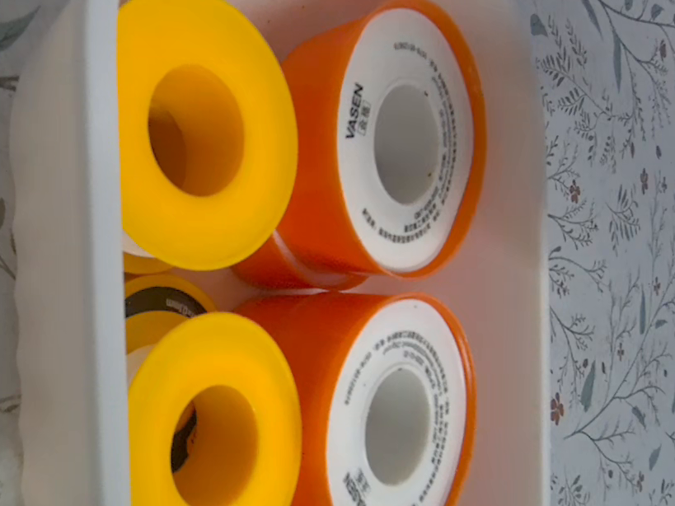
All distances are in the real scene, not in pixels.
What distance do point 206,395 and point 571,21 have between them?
14.91 inches

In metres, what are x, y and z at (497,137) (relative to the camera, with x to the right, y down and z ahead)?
(0.043, -0.032, 0.201)

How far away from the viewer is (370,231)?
0.522 feet

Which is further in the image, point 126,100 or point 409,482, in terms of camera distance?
point 409,482

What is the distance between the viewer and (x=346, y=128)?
15.2 cm

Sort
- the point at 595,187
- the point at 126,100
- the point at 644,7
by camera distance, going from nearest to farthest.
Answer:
the point at 126,100
the point at 595,187
the point at 644,7

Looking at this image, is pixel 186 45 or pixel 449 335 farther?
pixel 449 335

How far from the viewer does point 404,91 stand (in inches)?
6.80

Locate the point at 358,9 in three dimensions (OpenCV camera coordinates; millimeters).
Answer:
(3, -65, 179)

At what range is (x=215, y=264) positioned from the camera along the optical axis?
12.2 cm

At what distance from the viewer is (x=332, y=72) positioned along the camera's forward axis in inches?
6.05

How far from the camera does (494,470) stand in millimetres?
200

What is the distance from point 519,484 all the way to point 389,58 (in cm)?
12.8

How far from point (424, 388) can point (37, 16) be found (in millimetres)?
145

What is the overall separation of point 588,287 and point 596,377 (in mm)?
60

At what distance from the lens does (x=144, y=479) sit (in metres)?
0.100

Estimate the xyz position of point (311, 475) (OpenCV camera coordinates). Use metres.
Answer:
(-0.006, 0.052, 0.142)

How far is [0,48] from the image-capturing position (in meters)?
0.129

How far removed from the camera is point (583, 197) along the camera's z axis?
1.452 ft

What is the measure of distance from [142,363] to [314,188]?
0.065 metres

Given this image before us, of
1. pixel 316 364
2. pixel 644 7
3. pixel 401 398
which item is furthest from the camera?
pixel 644 7

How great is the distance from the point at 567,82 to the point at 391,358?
30.9 centimetres
